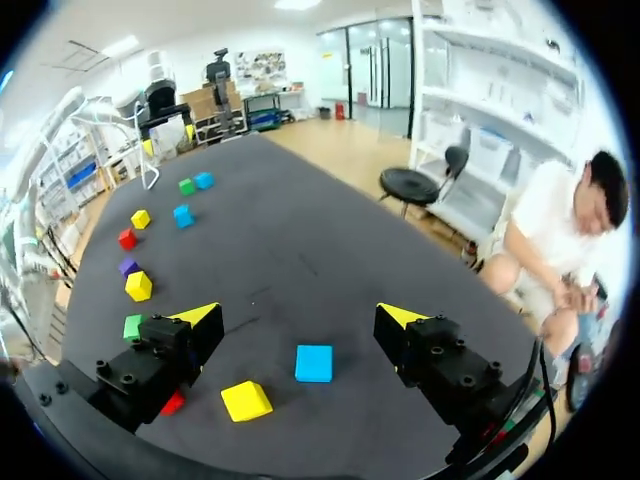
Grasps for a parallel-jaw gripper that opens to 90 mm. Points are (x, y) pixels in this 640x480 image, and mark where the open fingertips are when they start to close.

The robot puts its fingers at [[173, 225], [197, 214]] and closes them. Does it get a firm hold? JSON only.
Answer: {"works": true}

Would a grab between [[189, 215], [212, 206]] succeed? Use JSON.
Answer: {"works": false, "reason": "finger_hits_object"}

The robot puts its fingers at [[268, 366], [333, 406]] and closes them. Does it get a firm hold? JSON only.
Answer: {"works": false, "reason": "slips"}

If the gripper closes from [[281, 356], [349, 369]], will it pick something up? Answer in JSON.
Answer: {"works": true}

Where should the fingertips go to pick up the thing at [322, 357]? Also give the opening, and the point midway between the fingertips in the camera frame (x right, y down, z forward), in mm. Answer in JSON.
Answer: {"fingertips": [[287, 366], [343, 367]], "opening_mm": 52, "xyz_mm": [9, 125, 166]}

